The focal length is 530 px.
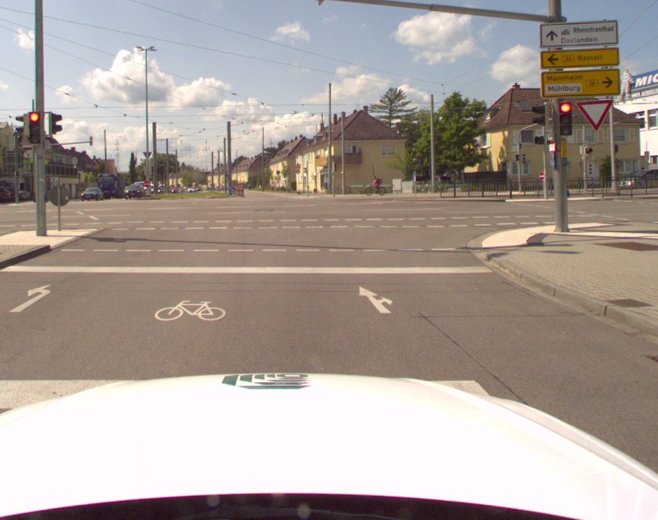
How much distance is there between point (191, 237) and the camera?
12.7 metres

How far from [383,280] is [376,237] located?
5.22 meters

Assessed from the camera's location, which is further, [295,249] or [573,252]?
[295,249]

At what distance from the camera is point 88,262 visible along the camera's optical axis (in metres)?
9.05

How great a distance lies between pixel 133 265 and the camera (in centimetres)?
874

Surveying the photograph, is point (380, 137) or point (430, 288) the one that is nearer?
point (430, 288)

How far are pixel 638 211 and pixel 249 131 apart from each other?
2955 centimetres

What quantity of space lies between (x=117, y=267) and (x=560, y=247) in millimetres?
8341

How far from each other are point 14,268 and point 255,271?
4.05m

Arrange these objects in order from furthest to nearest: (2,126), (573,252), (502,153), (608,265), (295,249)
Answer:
(2,126)
(502,153)
(295,249)
(573,252)
(608,265)

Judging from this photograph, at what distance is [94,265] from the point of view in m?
8.66

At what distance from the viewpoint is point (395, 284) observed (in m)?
7.86

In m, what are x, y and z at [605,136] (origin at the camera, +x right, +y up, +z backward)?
(25.25, 11.59, -51.60)

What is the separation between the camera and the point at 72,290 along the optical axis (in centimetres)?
690

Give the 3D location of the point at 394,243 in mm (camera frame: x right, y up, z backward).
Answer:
(1393, 418, -12240)

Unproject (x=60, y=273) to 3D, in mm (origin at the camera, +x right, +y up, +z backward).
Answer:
(-4289, -223, -8004)

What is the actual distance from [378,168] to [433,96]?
1655cm

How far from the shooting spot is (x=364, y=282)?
311 inches

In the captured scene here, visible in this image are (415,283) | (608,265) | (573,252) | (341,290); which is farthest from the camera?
(573,252)

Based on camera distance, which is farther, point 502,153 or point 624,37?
point 502,153

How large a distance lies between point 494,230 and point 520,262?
5780 mm

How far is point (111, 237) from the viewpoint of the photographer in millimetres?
12567

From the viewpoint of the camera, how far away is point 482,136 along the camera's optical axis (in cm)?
5464
